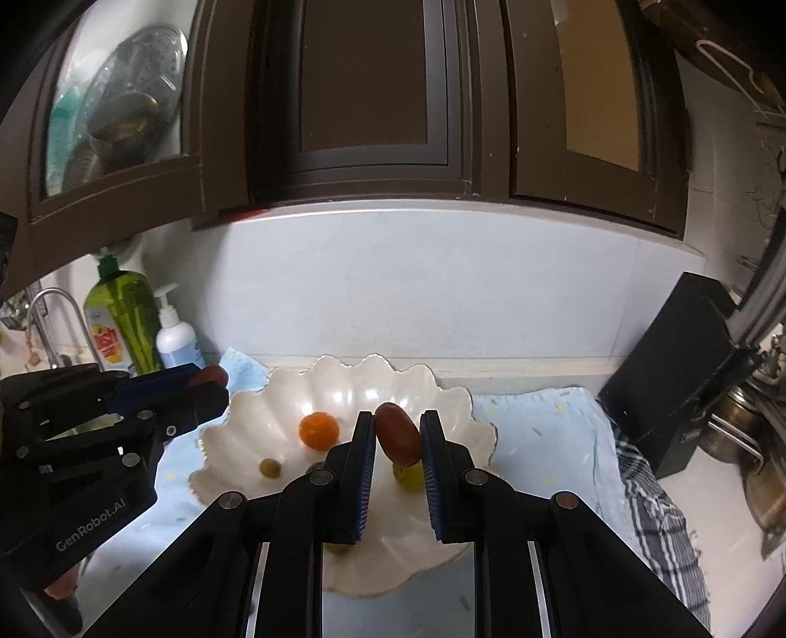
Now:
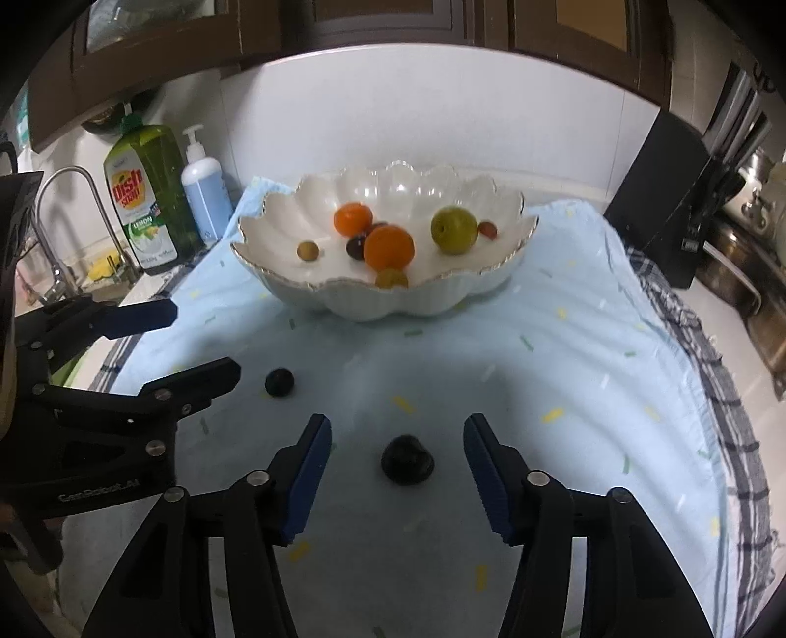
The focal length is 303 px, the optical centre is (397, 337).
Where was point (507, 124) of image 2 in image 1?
[500, 306]
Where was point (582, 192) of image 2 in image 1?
[580, 368]
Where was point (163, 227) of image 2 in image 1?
hidden
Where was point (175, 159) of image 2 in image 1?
[151, 316]
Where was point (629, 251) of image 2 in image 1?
[622, 444]
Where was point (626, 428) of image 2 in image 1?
out of view
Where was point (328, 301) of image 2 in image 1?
hidden
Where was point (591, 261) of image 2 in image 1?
[573, 474]
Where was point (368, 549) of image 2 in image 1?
out of view
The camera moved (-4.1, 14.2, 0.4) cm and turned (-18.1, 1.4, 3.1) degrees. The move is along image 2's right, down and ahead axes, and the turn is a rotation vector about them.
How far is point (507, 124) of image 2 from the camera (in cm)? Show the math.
Same point in image 1: (500, 306)
Lens distortion: too large to triangulate
Depth: about 32.1 cm
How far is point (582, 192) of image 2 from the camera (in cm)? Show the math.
Same point in image 1: (580, 368)
Lens distortion: too large to triangulate
Depth: about 37.5 cm
